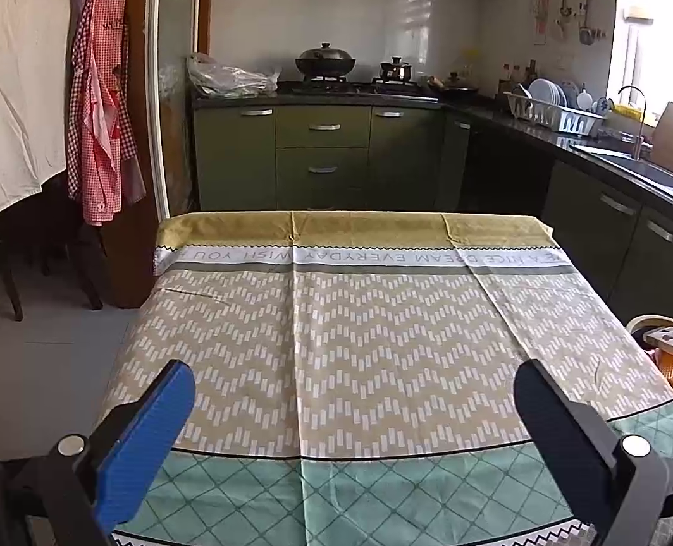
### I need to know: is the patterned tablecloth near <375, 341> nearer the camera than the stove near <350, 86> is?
Yes

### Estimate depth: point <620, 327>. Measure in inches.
15.7 inches

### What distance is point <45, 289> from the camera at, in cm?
155.0 centimetres

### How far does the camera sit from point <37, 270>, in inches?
65.9 inches

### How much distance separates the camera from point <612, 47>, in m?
1.164 metres

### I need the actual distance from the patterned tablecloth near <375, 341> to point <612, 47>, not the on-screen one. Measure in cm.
174.5 centimetres

